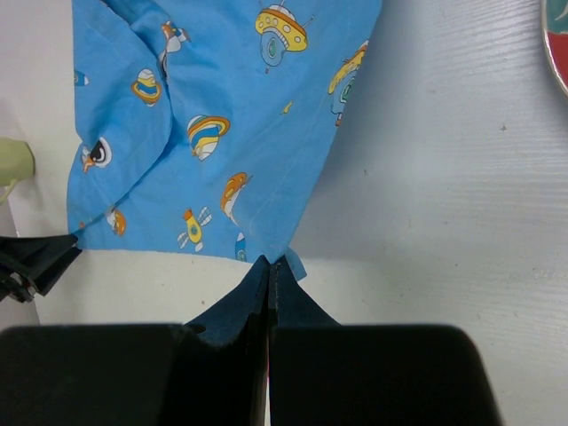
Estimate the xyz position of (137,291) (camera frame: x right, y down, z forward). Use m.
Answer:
(-0.203, 0.104, 0.476)

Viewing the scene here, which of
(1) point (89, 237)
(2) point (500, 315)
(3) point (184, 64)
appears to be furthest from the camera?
(1) point (89, 237)

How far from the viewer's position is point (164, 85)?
0.324 m

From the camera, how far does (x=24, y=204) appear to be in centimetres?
63.6

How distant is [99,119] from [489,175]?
15.16 inches

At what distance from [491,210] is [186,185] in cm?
26.3

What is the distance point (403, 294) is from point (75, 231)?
47.1 centimetres

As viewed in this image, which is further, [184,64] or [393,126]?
[184,64]

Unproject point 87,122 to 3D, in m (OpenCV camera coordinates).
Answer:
(-0.223, -0.104, 0.391)

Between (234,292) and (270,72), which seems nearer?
(234,292)

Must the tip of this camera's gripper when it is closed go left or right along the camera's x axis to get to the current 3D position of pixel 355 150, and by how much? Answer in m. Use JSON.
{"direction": "right", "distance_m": 0.055}

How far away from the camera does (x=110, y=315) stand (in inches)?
21.34

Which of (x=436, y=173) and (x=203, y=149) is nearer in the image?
(x=436, y=173)

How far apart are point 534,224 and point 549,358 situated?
0.086 m

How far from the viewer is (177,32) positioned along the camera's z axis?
0.300 metres

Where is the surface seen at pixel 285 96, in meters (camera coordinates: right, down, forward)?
(0.000, -0.085, 0.248)

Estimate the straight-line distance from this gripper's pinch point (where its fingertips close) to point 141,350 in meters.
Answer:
0.117

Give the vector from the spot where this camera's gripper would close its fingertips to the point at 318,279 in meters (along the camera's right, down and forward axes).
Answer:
(0.032, 0.034, 0.146)

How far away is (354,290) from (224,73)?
7.99 inches

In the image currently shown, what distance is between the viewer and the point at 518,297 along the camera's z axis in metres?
0.214

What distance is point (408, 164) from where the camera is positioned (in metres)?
0.231

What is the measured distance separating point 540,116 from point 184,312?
0.393 metres

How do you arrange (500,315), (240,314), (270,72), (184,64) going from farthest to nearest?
(184,64), (270,72), (500,315), (240,314)

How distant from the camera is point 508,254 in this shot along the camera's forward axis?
0.212m

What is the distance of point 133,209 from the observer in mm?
416

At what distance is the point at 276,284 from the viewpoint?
106mm

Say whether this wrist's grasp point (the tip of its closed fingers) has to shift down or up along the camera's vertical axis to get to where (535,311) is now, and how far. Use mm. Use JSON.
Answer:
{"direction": "down", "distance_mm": 39}
